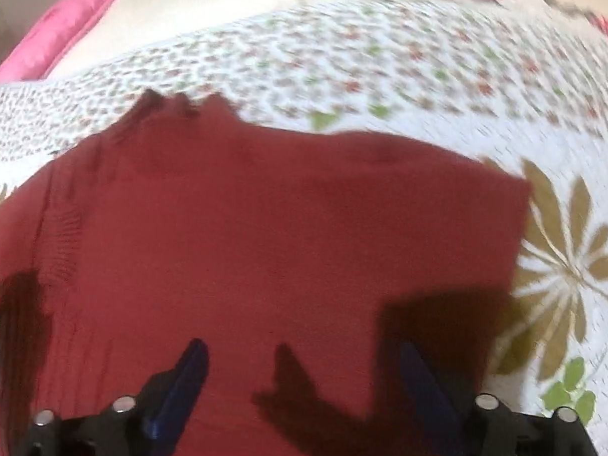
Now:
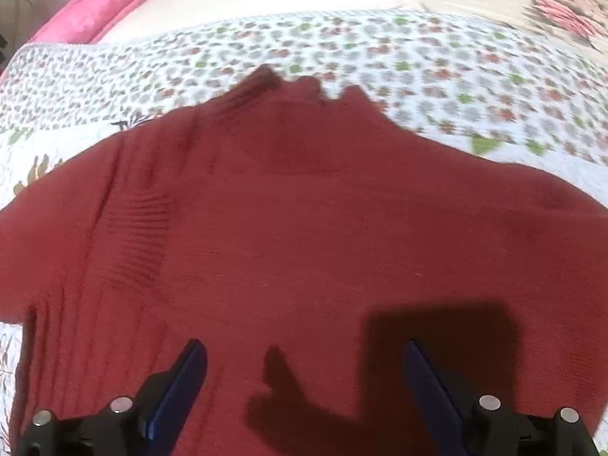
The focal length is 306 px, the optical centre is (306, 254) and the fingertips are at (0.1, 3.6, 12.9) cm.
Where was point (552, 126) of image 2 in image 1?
[404, 86]
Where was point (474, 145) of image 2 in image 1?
[314, 123]
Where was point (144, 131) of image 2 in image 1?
[67, 157]
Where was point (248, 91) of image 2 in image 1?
[136, 114]
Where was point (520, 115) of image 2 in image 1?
[368, 83]
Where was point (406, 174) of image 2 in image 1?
[243, 162]
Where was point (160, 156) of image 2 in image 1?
[77, 177]
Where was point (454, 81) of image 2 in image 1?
[305, 67]
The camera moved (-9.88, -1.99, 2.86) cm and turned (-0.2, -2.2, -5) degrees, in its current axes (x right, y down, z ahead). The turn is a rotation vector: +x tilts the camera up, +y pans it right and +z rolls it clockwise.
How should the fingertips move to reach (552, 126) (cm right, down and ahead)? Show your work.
In image 1: (404, 86)
Lens distortion: too large to triangulate
Depth: about 16.4 cm
Right of the camera: about 19.2 cm
Down from the camera: about -10.0 cm
Offset = (right, down, depth) - fingertips = (19.2, -10.0, 16.4) - (0.1, 3.6, 12.9) = (19.1, -13.6, 3.5) cm
Would the fingertips close on that exact spot? no
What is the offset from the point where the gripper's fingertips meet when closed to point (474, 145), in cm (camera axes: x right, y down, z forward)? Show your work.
In image 1: (314, 123)
Lens distortion: too large to triangulate
Depth: about 18.7 cm
Right of the camera: about 12.2 cm
Down from the camera: about -7.9 cm
Offset = (right, down, depth) - fingertips = (12.2, -7.9, 18.7) - (0.1, 3.6, 12.9) = (12.1, -11.5, 5.8) cm
Would the fingertips close on that exact spot? no
